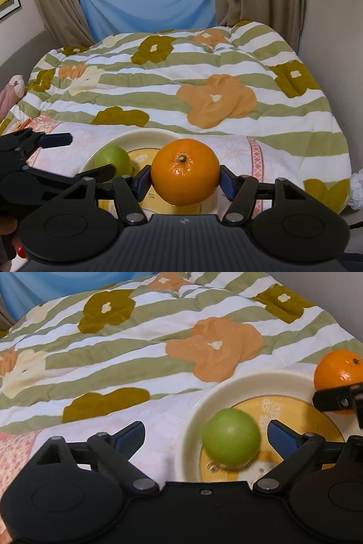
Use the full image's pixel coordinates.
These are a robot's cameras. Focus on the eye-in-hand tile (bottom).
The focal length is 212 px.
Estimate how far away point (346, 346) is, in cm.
52.4
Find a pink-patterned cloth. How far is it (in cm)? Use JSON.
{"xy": [159, 414], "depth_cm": 24.9}
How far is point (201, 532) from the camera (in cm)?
4.3
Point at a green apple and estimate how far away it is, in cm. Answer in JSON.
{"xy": [231, 438], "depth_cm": 16.7}
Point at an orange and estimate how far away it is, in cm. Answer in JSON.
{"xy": [341, 372], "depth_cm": 14.6}
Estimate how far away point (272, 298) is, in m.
0.77
